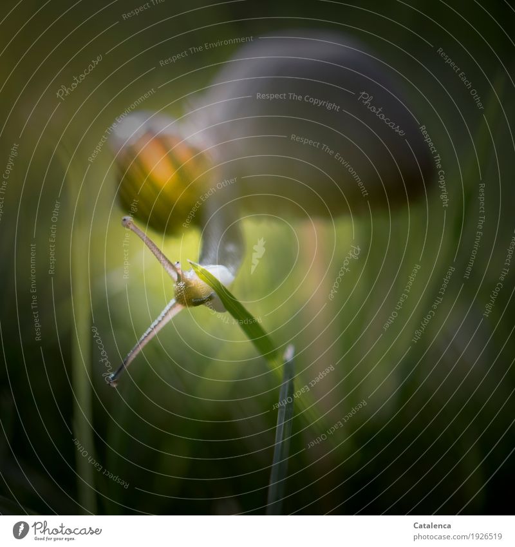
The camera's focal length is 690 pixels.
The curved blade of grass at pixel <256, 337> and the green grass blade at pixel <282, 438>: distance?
0.012m
